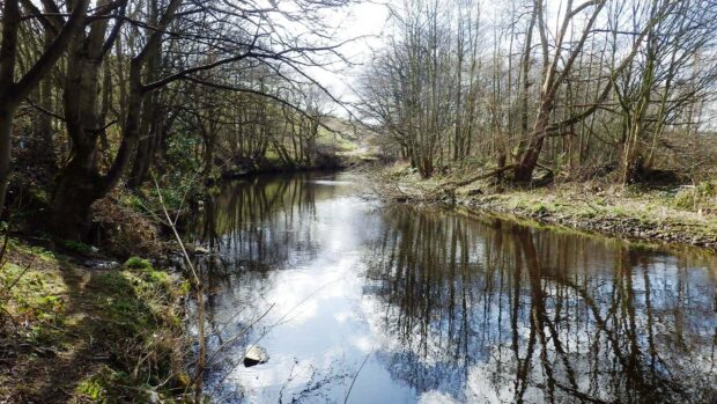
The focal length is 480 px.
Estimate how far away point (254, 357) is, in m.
6.330
